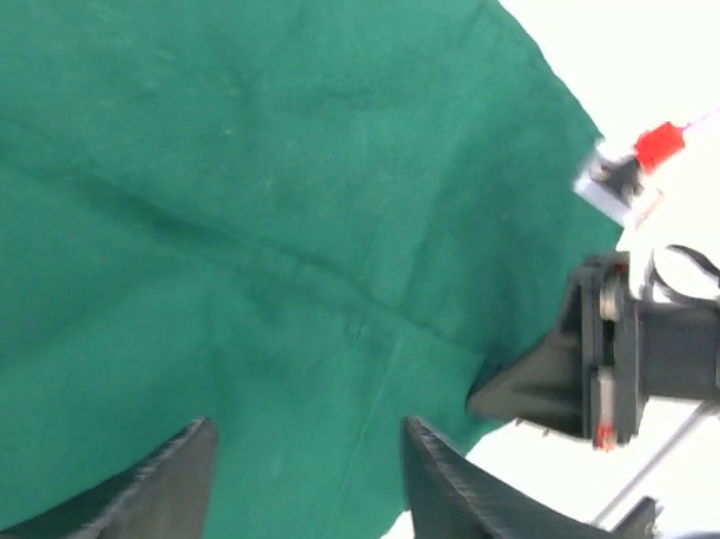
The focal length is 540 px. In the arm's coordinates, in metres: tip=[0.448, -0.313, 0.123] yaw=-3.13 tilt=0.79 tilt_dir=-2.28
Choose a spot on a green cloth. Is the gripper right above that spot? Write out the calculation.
Green cloth: at (276, 219)
Going straight down, the gripper lands at: (185, 336)
Gap right in the picture ≈ 0.044 m
Gap up in the picture ≈ 0.047 m
Picture right, in the arm's axes = (cos(yaw), sin(yaw)) = (cos(-3.13), sin(-3.13)) = (-1.000, -0.012)
Picture up, in the arm's axes = (-sin(yaw), cos(yaw)) = (0.012, -1.000)
Move = gap right · picture right + gap up · picture up = 0.044 · (-1.000, -0.012) + 0.047 · (0.012, -1.000) = (-0.043, -0.048) m
Goal = tip + move = (0.448, -0.313) + (-0.043, -0.048) = (0.405, -0.361) m
Length of the move = √((-0.043)² + (-0.048)²) = 0.064 m
Lined up (within 0.02 m)? 0.064 ≥ 0.02, so no
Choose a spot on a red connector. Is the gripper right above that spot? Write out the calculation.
Red connector: at (662, 144)
Going straight down, the gripper lands at: (185, 336)
Gap right in the picture ≈ 0.188 m
Gap up in the picture ≈ 0.082 m
Picture right, in the arm's axes = (cos(yaw), sin(yaw)) = (cos(-3.13), sin(-3.13)) = (-1.000, -0.012)
Picture up, in the arm's axes = (-sin(yaw), cos(yaw)) = (0.012, -1.000)
Move = gap right · picture right + gap up · picture up = 0.188 · (-1.000, -0.012) + 0.082 · (0.012, -1.000) = (-0.187, -0.084) m
Goal = tip + move = (0.448, -0.313) + (-0.187, -0.084) = (0.261, -0.397) m
Length of the move = √((-0.187)² + (-0.084)²) = 0.205 m
Lined up (within 0.02 m)? 0.205 ≥ 0.02, so no
